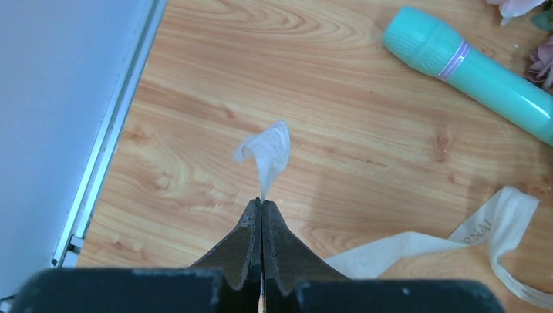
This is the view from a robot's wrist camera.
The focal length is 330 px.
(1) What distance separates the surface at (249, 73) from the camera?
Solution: Approximately 35.4 centimeters.
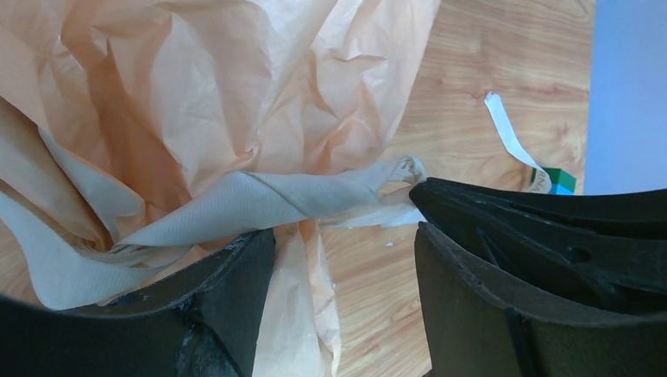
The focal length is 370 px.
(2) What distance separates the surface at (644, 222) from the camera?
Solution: Approximately 13.1 centimeters.
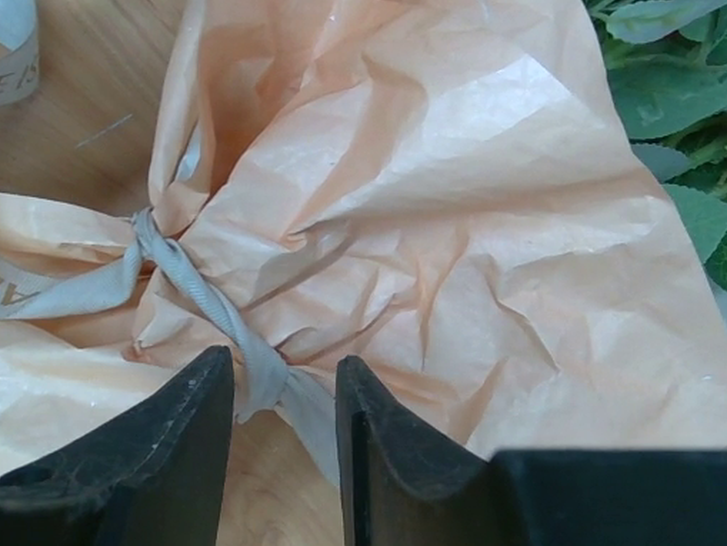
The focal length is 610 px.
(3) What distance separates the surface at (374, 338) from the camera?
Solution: Approximately 16.8 centimeters.
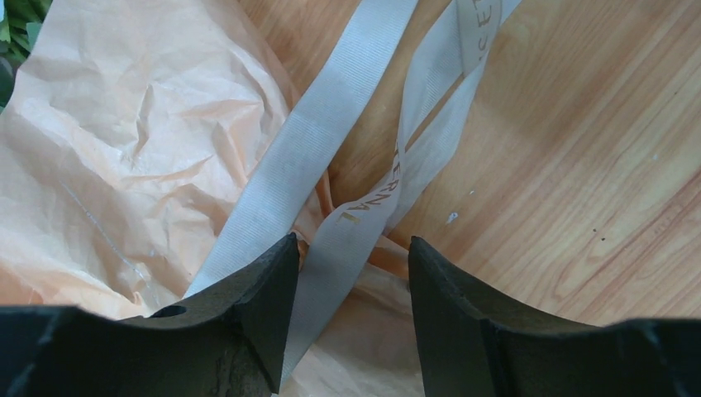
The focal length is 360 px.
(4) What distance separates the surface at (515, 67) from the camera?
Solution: Approximately 16.5 centimeters.
